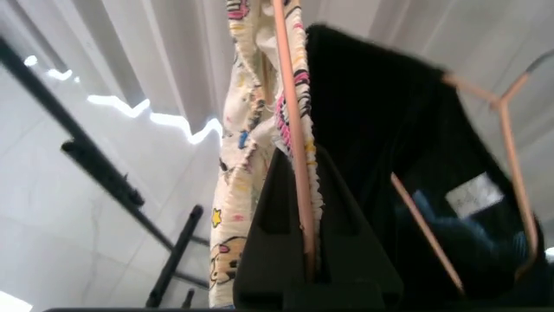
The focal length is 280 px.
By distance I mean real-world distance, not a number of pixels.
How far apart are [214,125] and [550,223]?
1.280 meters

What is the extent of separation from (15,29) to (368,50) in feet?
5.374

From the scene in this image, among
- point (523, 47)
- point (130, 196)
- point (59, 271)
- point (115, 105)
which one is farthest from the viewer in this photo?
point (115, 105)

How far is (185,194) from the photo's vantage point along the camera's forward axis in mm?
1213

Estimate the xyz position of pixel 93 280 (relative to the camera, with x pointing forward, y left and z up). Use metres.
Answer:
(1.023, 0.671, -0.463)

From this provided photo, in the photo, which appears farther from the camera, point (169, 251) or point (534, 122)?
point (169, 251)

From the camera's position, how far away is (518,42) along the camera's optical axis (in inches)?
19.86

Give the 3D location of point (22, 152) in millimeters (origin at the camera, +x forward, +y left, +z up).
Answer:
(1250, 1145, 9)

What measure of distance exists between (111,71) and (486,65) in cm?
130.4

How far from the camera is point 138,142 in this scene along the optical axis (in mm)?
1311

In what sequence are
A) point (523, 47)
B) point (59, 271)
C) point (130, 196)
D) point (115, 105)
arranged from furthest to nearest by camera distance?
point (115, 105)
point (59, 271)
point (130, 196)
point (523, 47)

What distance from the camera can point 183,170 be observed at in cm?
126.2

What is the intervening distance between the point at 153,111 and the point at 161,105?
0.261 ft

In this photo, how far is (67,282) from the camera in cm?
101.2

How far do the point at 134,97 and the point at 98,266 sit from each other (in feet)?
2.488

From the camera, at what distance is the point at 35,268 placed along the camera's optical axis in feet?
3.365

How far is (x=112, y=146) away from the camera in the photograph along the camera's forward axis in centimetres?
129.6

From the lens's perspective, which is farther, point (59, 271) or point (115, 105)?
point (115, 105)

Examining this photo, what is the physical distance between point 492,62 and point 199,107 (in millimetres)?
1037

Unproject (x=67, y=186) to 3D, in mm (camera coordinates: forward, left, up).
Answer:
(1193, 897, -136)

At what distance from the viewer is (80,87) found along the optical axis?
4.655ft

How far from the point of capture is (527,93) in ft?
1.888

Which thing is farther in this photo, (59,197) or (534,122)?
(59,197)
